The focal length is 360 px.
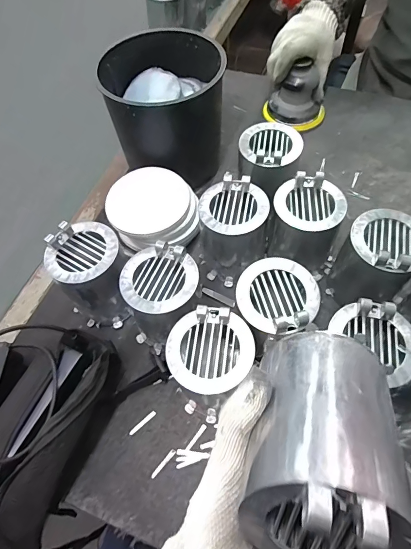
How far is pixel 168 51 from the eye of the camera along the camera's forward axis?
1.855ft

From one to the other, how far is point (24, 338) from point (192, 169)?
36.5 cm

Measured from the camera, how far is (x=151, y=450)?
0.42 metres

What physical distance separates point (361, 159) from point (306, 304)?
0.38 meters

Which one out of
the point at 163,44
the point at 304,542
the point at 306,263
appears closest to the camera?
the point at 304,542

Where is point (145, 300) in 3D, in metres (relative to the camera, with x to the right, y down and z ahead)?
(-0.065, 0.028, 0.394)

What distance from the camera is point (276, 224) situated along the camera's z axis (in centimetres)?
46.0

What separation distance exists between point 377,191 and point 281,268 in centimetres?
31.1

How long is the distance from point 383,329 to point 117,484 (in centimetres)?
33.1

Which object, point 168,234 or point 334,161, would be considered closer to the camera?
point 168,234

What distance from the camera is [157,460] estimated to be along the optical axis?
0.42m

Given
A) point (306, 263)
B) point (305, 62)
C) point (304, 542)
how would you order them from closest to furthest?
point (304, 542) → point (306, 263) → point (305, 62)

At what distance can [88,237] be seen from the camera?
44.7cm

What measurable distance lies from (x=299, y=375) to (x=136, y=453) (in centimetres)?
27.8

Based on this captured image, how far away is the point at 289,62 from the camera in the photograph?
0.61 metres

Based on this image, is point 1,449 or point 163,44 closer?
point 1,449

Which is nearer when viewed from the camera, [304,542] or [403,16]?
[304,542]

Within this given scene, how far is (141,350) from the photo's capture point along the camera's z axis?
480 millimetres

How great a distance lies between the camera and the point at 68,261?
0.44 meters

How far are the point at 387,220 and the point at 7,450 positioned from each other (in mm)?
488

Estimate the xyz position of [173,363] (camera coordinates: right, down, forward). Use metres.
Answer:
(-0.031, 0.088, 0.359)

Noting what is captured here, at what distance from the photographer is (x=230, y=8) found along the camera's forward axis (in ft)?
3.14

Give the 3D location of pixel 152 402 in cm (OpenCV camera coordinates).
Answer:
(-6.5, 15.7, 44.6)
